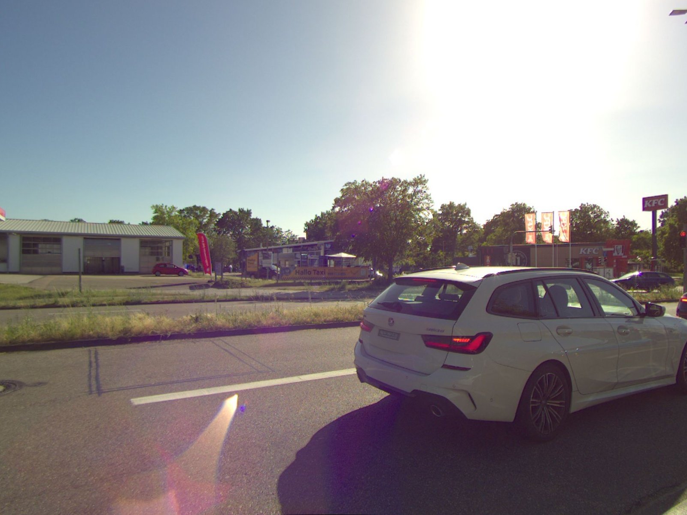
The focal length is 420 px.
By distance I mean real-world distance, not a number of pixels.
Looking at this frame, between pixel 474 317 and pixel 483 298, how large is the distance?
0.27m

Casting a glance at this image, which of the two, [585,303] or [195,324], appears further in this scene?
[195,324]

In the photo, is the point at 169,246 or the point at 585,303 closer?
the point at 585,303

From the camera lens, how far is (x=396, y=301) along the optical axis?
3.90 metres

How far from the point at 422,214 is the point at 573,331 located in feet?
96.0

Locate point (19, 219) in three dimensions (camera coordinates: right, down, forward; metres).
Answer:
(-39.56, -4.45, 50.57)

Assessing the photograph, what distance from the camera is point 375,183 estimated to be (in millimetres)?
35298

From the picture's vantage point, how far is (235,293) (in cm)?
2158

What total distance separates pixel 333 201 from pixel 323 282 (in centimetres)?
596

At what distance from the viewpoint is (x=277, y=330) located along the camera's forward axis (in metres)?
8.85

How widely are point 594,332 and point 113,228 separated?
188 feet

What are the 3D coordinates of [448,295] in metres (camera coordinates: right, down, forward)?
(0.86, 0.30, 3.50)

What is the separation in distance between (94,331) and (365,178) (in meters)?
28.1

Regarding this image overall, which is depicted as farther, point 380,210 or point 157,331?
point 380,210

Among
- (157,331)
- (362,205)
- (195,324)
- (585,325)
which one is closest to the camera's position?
(585,325)

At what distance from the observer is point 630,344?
4384mm

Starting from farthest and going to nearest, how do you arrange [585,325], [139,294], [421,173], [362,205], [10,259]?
[10,259] > [421,173] > [362,205] > [139,294] > [585,325]

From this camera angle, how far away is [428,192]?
32.3 m

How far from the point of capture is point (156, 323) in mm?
8126

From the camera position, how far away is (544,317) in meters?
3.85

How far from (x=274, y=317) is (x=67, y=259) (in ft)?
161

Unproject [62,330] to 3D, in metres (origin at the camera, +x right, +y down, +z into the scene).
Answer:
(-4.92, 1.23, 7.27)

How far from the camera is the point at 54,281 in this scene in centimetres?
2746
